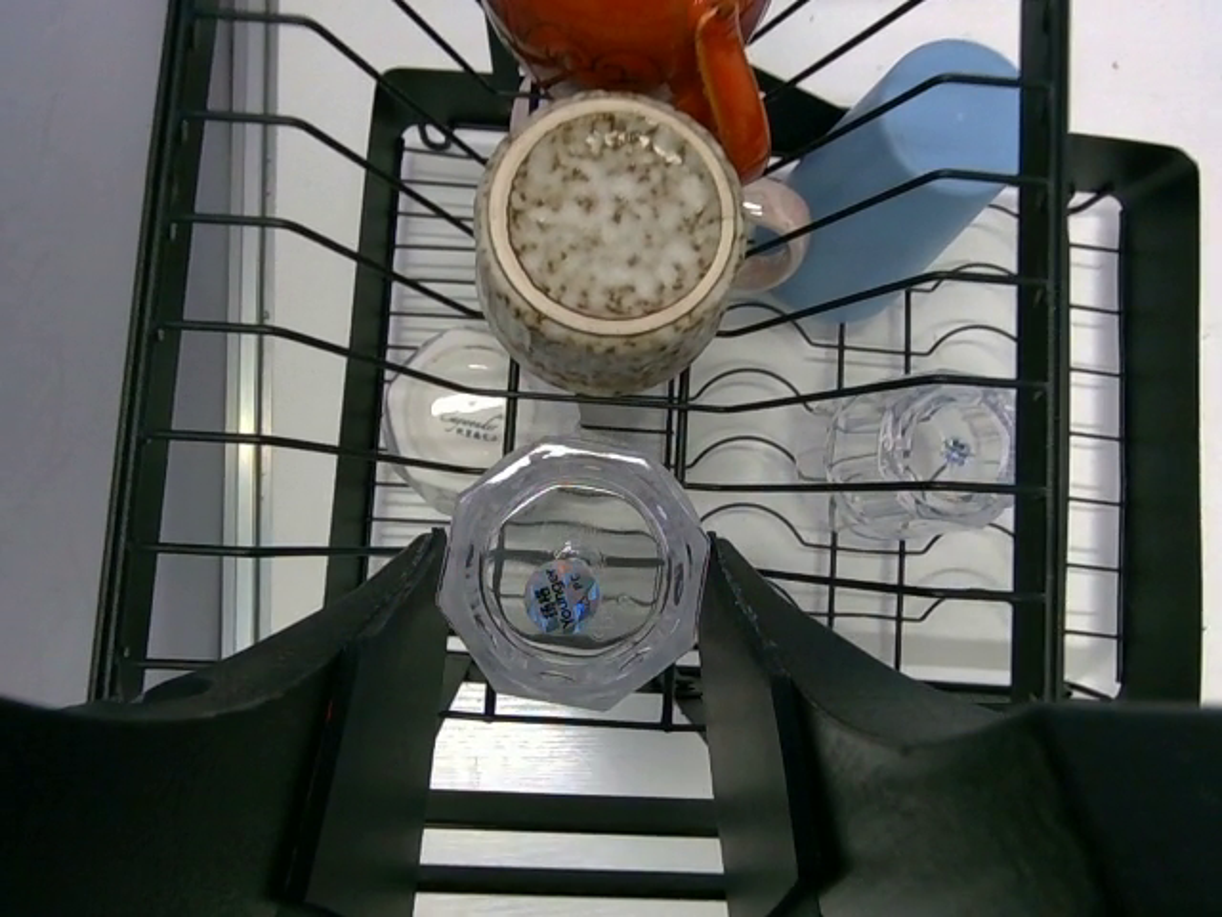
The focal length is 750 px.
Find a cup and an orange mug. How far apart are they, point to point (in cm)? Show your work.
Cup: pixel (613, 211), depth ≈ 17.7 cm
Orange mug: pixel (676, 52), depth ≈ 17.9 cm
Gap across the image ≈ 4.2 cm
Depth gap = 17.9 - 17.7 = 0.2 cm
Distance = √(gap across the image² + depth gap²) = √(4.2² + 0.2²) = 4.2 cm
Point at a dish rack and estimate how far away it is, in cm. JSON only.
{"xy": [1062, 297], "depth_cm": 16.8}
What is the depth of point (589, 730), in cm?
39.8
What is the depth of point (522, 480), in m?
0.155
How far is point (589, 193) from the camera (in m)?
0.177
